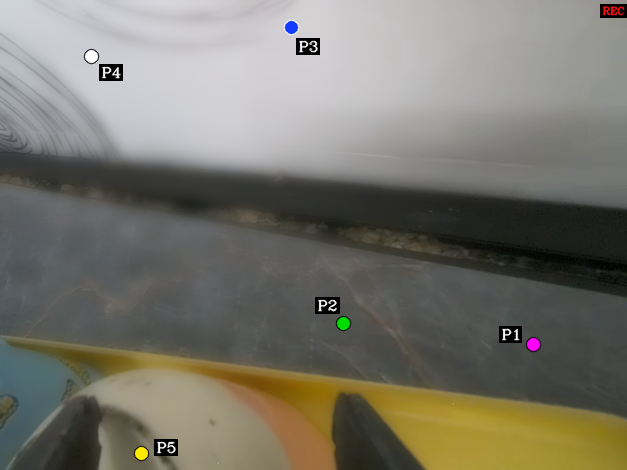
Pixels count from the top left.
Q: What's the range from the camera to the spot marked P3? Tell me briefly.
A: About 14.9 cm.
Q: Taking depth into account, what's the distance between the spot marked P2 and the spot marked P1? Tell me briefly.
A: Estimated: 6.6 cm.
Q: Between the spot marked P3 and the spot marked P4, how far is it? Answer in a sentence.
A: That's roughly 12.4 cm.
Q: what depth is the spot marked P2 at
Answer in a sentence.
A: The depth is 18.8 cm.
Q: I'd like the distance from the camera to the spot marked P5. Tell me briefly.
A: Approximately 9.1 cm.
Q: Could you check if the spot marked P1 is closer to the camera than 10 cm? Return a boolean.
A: False
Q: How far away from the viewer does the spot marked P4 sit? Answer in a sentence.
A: Its depth is about 19.4 cm.
